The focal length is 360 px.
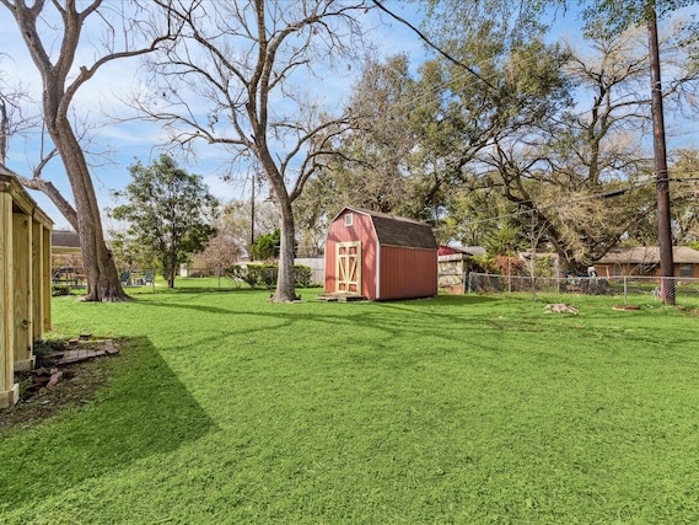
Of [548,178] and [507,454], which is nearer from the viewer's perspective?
[507,454]

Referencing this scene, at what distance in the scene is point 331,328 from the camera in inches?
258

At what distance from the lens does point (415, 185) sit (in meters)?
18.8

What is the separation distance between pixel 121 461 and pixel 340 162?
16.4 m

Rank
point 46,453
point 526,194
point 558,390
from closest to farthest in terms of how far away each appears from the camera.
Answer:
point 46,453
point 558,390
point 526,194

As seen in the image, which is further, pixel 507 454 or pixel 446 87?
pixel 446 87

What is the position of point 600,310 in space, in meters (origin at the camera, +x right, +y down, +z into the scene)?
(6.68, 1.28, 9.72)

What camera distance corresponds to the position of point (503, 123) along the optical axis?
16344 mm

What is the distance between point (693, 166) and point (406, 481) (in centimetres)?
1767

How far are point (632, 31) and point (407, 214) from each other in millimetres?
11445

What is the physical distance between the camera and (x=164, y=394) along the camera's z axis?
322 cm

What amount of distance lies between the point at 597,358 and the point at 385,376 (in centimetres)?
292

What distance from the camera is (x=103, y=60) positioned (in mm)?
10628

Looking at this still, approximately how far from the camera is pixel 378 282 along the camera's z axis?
11.8 m

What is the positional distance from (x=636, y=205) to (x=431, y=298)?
1063 centimetres

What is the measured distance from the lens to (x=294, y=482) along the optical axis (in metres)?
1.93

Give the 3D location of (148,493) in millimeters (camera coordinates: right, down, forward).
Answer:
(-1023, 1172, 1812)

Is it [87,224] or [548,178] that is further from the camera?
[548,178]

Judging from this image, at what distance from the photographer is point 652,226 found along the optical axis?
1788 cm

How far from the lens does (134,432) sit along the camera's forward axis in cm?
249

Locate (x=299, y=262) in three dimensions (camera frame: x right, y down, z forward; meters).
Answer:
(-3.11, 0.00, 22.17)

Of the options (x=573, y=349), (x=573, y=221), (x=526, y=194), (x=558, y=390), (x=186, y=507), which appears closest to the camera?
(x=186, y=507)

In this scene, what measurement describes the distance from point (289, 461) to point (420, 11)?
18.0 feet
